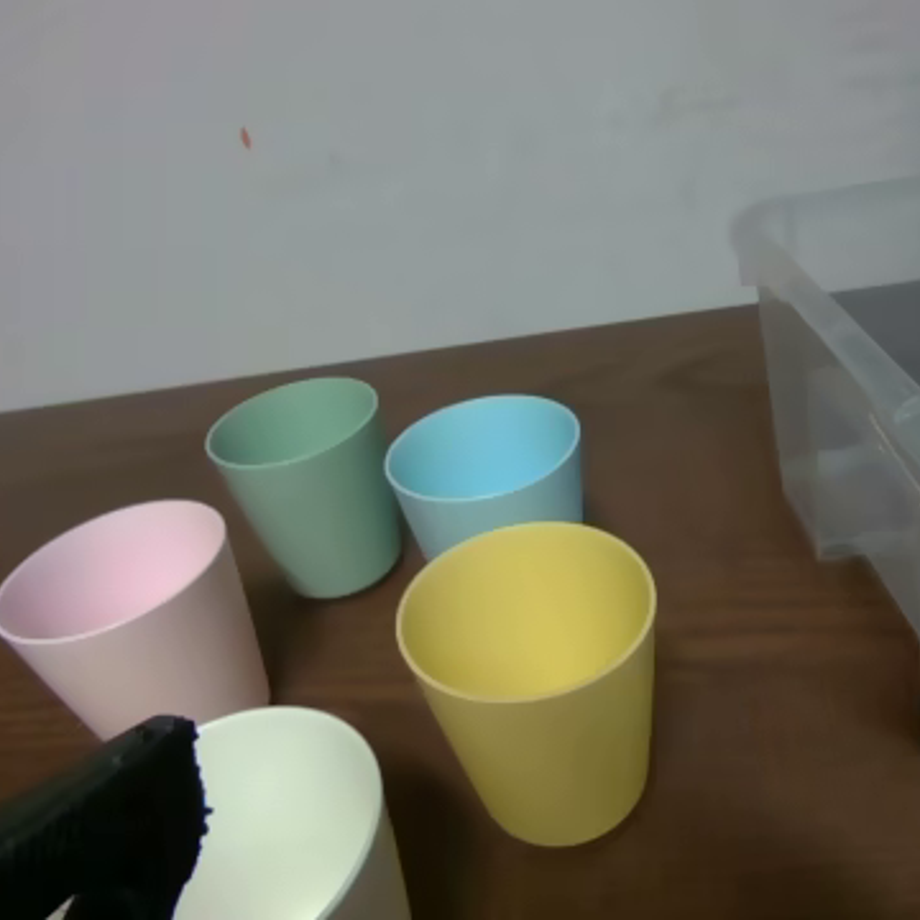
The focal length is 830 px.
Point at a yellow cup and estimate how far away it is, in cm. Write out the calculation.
Position in the image: (527, 612)
Endpoints: (485, 534), (628, 808)
Size in pixels = √((628 - 485)² + (808 - 534)²) = 309 px
Physical size ≈ 9.9 cm
Distance = focal length × physical size / size in pixels = 830 × 9.9 / 309 = 26.6 cm
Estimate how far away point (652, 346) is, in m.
0.570
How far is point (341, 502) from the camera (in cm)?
35.9
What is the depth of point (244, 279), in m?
0.577
